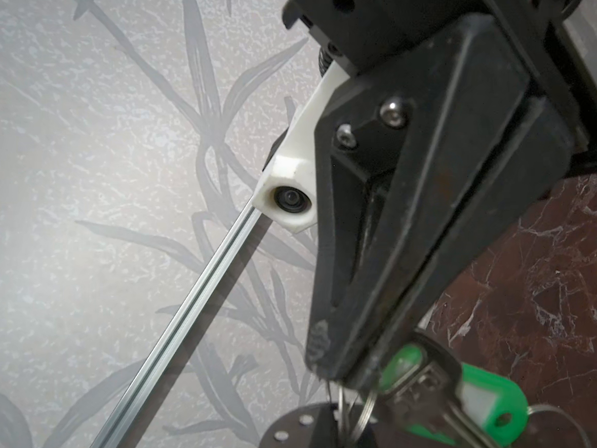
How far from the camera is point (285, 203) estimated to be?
0.181 metres

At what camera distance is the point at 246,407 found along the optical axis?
582 mm

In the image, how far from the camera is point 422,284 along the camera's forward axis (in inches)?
2.95

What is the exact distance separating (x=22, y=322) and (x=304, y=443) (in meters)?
0.569

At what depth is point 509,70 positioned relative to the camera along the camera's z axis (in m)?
0.069

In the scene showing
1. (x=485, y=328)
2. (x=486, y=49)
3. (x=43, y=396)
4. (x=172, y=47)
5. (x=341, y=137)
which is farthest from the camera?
(x=172, y=47)

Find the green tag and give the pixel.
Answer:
(490,409)

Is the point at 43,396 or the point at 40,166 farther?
the point at 40,166

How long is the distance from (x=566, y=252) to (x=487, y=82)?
1.606 feet

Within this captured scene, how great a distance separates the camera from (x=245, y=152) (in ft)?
2.149

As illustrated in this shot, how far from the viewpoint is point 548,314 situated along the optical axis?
40.5cm

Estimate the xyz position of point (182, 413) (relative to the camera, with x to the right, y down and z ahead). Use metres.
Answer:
(-0.174, 0.274, 0.561)

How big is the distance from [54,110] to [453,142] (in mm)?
679

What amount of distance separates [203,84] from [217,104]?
0.135 feet

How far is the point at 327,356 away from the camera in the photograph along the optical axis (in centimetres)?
8.1

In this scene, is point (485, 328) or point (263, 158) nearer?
point (485, 328)

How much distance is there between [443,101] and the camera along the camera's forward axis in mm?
69

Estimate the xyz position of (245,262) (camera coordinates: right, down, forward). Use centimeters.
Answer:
(-8.7, 6.3, 62.1)
